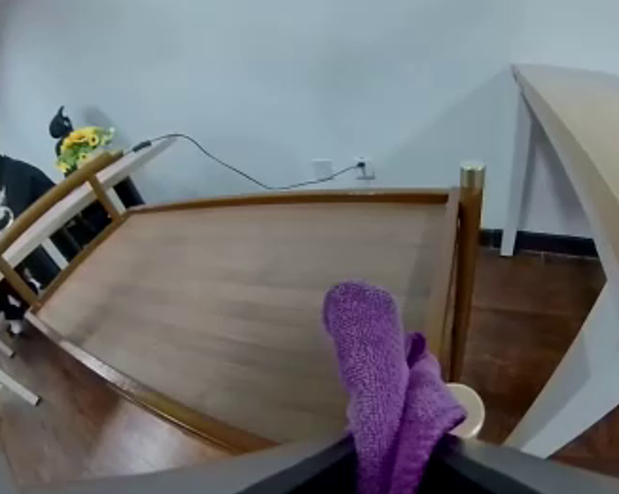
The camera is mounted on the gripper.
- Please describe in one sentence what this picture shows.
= A gripper holds a purple cloth near a wooden-framed piece of furniture with a flat brown panel, in a room with a pale wall, a dark reddish-brown floor and a table at the right.
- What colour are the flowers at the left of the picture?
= Yellow
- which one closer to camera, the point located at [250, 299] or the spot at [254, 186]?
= point located at [250, 299]
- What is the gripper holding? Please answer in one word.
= Cloth
